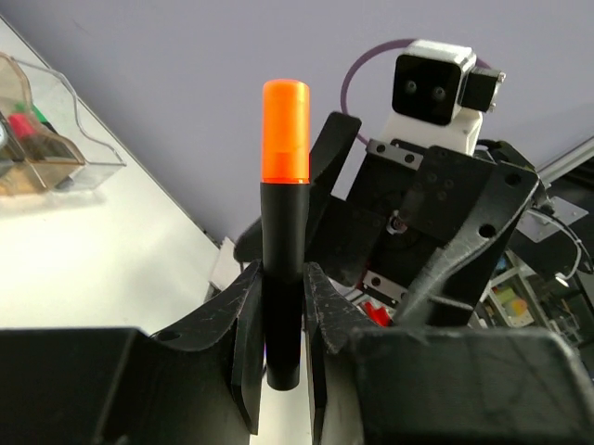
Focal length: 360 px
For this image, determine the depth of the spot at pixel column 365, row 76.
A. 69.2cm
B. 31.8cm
A. 69.2cm
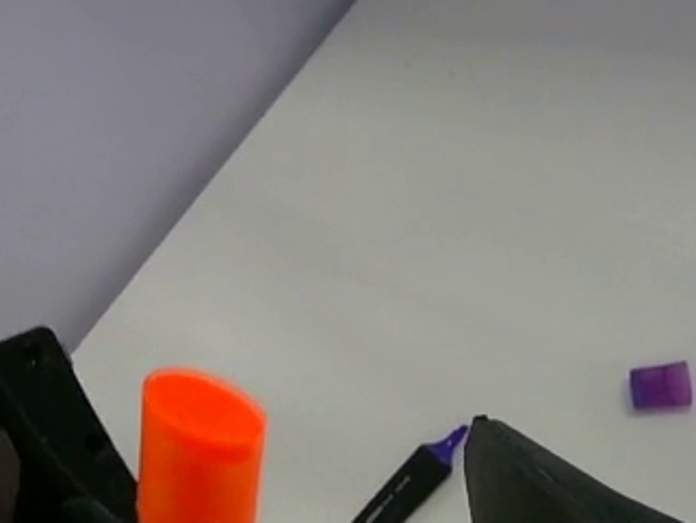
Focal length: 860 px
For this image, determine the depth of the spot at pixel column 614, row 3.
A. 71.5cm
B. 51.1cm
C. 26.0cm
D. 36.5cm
A. 71.5cm
